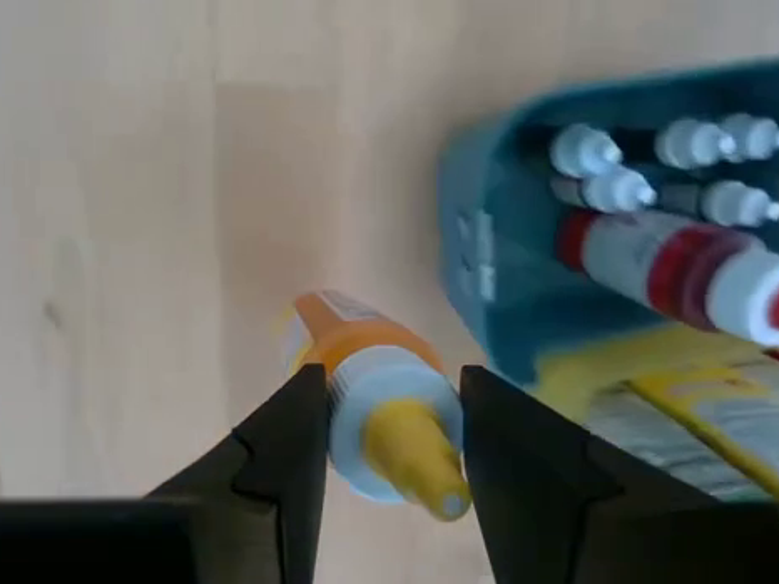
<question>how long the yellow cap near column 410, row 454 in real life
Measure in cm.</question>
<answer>It measures roughly 2.2 centimetres.</answer>
